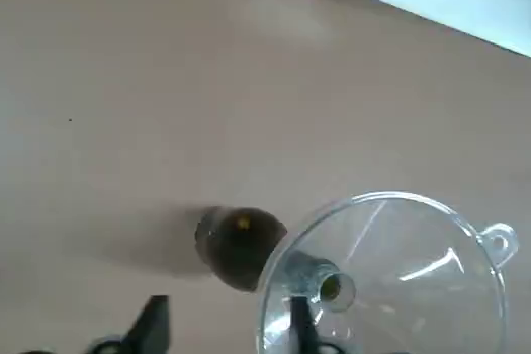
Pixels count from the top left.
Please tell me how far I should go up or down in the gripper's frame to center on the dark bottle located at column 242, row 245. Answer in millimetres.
29 mm down

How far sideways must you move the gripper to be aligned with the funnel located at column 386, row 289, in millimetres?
86 mm to the right

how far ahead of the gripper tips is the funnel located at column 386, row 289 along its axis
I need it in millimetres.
73 mm

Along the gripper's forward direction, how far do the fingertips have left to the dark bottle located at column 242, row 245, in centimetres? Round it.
20 cm

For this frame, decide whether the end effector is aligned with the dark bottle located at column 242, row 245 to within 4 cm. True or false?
true

